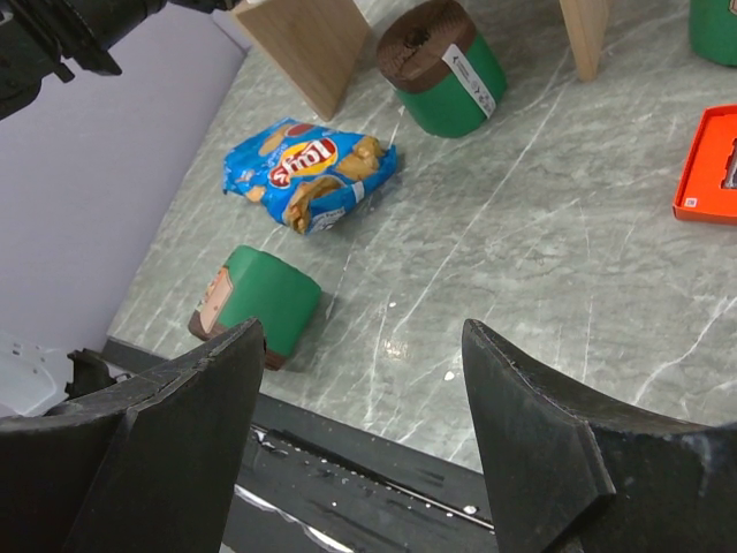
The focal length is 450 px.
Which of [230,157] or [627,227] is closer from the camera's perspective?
[627,227]

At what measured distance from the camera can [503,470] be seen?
0.322 feet

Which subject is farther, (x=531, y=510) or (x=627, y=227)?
(x=627, y=227)

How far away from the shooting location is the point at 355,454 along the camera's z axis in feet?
1.468

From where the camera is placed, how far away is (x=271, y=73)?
89.9cm

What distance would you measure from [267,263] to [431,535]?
0.994 feet

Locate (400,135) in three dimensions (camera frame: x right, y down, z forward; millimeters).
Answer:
(30, -187, 609)

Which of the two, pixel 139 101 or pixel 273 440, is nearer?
pixel 273 440

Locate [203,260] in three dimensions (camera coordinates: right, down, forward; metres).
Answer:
(-0.286, -0.022, 0.741)

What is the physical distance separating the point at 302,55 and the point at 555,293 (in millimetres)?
496

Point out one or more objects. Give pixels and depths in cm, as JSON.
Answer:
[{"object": "blue chip bag", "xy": [309, 173], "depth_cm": 57.4}, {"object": "orange razor package", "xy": [708, 167], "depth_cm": 36.3}]

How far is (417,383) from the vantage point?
1.447 feet

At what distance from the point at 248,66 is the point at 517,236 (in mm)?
787

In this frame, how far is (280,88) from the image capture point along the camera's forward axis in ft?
2.791

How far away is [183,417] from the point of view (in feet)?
0.292

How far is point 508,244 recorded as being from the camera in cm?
45.2

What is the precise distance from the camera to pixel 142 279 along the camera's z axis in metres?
0.828

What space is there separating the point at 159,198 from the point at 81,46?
63.3 centimetres
